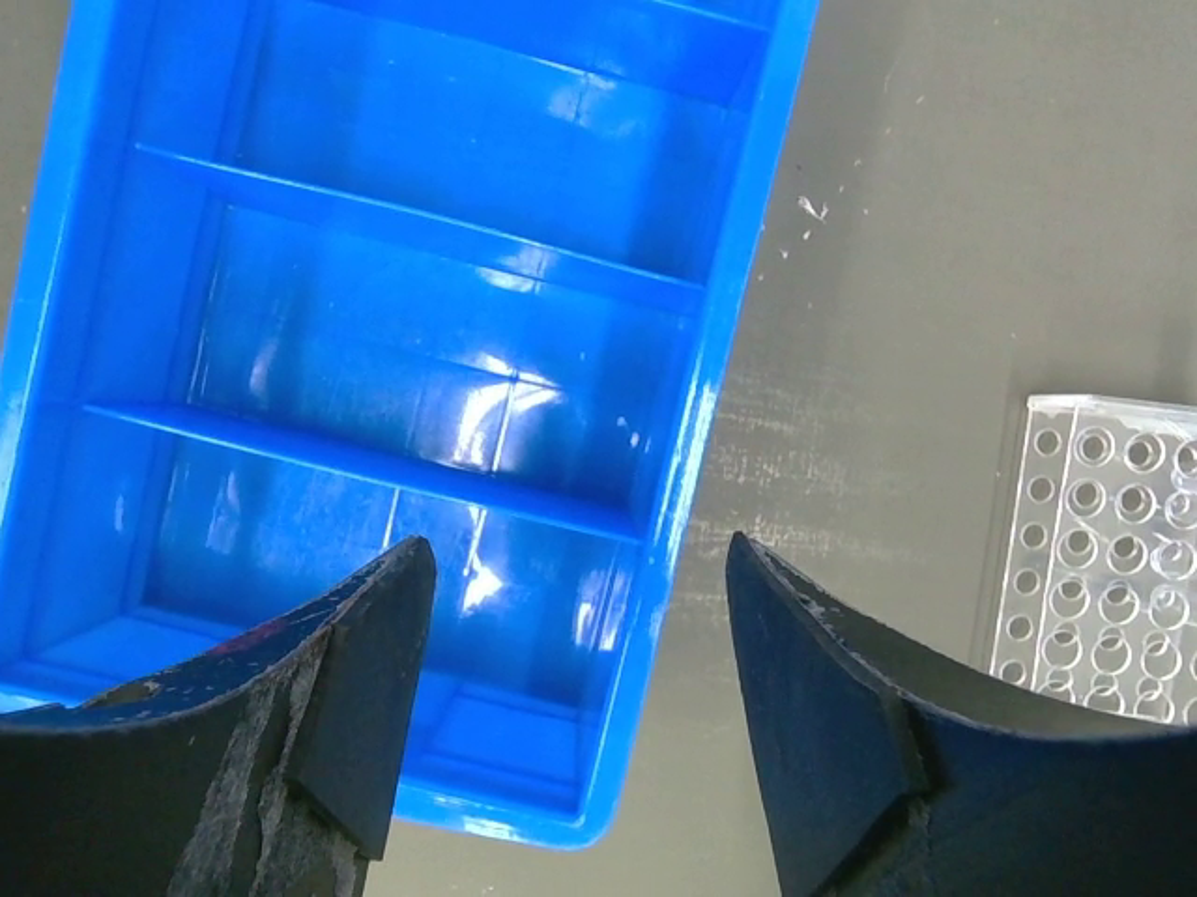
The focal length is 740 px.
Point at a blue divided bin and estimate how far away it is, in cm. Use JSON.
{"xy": [384, 270], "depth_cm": 28.5}
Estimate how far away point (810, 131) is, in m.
0.288
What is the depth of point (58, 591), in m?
0.235
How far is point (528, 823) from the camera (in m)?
0.215
